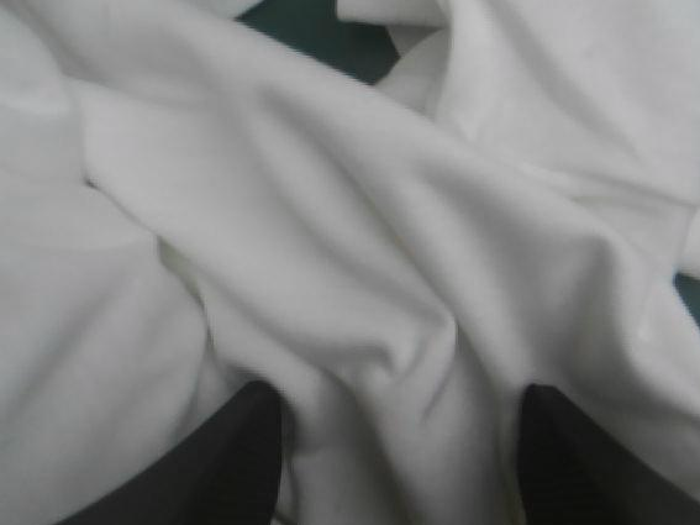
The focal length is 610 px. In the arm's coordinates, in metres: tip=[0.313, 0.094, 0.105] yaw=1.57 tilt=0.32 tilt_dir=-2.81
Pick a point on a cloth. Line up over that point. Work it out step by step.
Cloth: at (226, 211)
Where the gripper would land: (400, 427)
Offset right in the picture: about -0.035 m
Offset up in the picture: about 0.042 m
Picture right, in the arm's axes = (cos(yaw), sin(yaw)) = (cos(1.57), sin(1.57)) = (0.001, 1.000)
Picture up, in the arm's axes = (-sin(yaw), cos(yaw)) = (-1.000, 0.001)
Move = offset right * picture right + offset up * picture up = -0.035 * (0.001, 1.000) + 0.042 * (-1.000, 0.001) = (-0.042, -0.035) m
Target = tip + move = (0.313, 0.094) + (-0.042, -0.035) = (0.271, 0.059) m
Distance to move = sqrt((-0.042)^2 + (-0.035)^2) = 0.055 m
Already lined up (within 0.02 m)? 0.055 >= 0.02, so no
